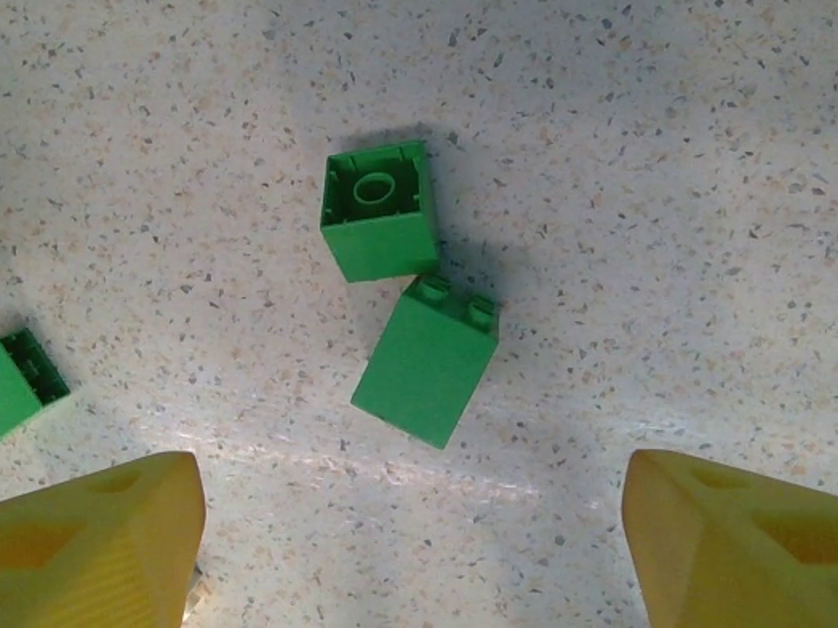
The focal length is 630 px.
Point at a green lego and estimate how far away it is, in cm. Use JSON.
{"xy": [434, 352], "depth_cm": 18.4}
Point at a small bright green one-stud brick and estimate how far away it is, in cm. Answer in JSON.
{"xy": [7, 381], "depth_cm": 22.8}
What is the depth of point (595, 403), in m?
0.210
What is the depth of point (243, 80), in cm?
21.5
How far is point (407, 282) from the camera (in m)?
0.215
